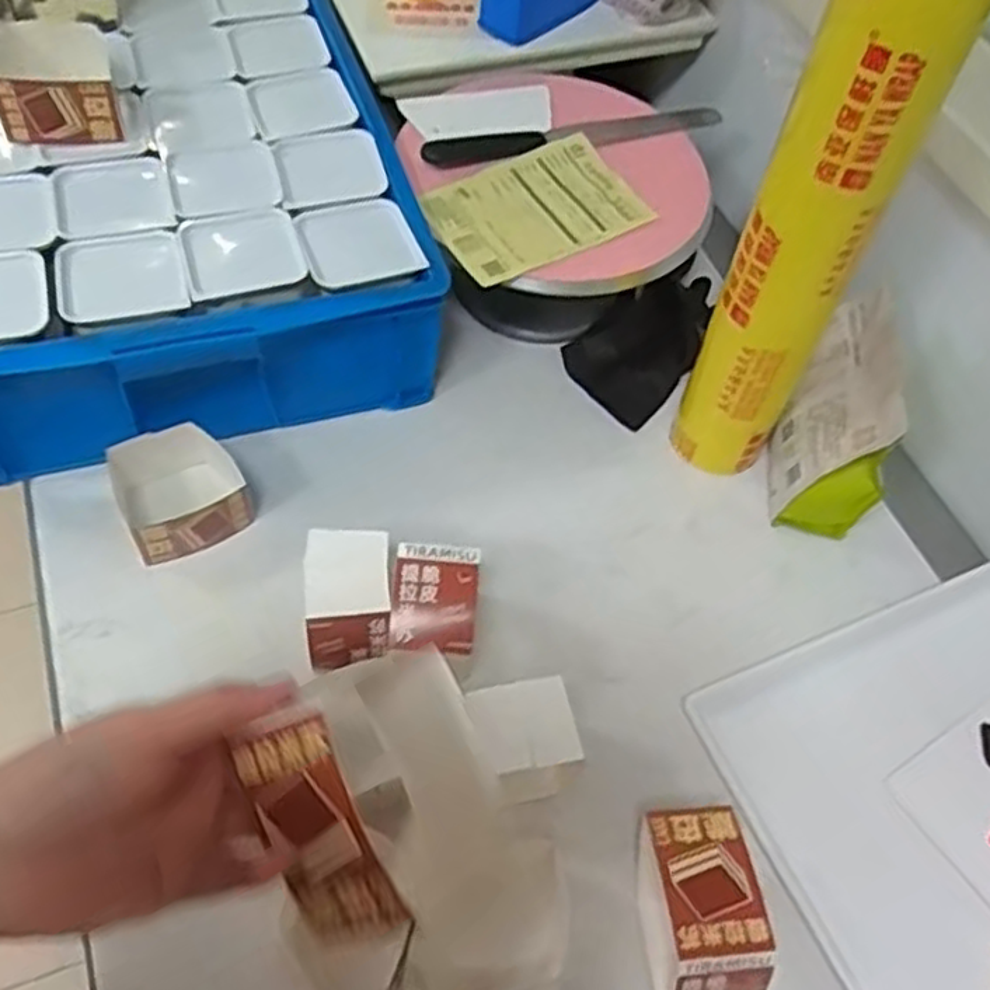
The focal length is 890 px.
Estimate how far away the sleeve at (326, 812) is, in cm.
34.9
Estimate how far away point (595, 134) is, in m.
0.857
